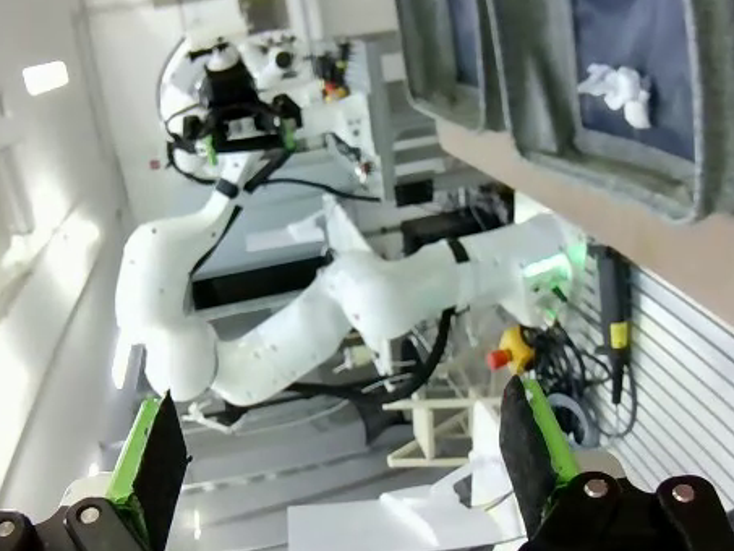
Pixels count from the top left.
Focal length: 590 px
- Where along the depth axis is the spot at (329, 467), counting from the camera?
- It's about 400.4 centimeters away.
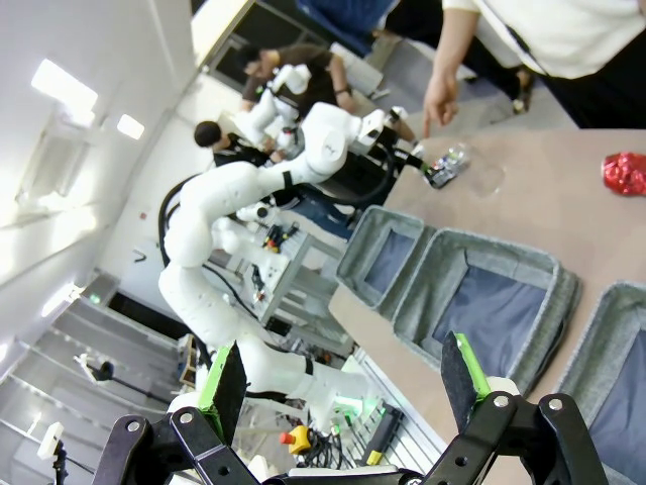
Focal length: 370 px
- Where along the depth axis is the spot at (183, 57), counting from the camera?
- It's about 467.4 centimeters away.
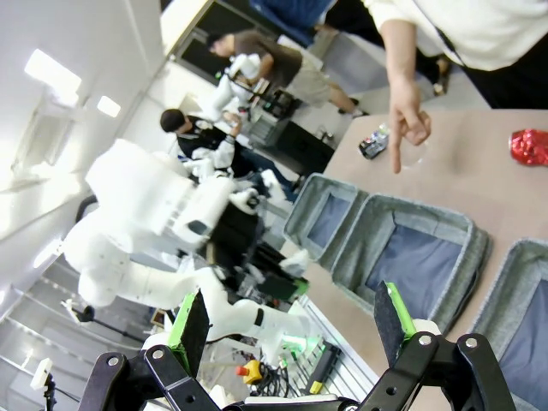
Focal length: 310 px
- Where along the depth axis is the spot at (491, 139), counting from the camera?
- It's about 51.9 centimeters away.
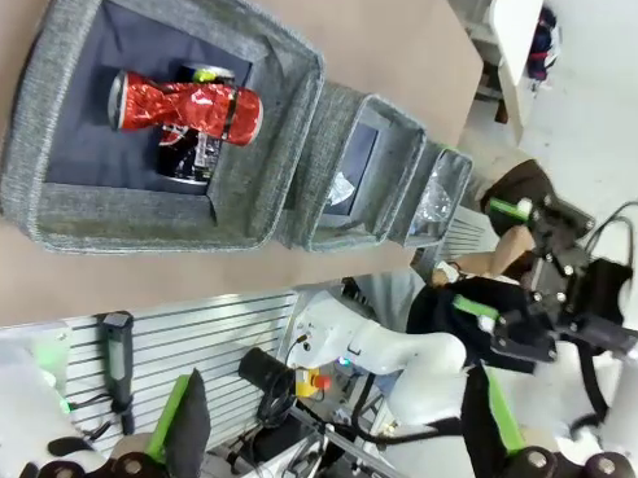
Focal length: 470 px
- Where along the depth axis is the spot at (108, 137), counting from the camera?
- It's about 37.8 centimeters away.
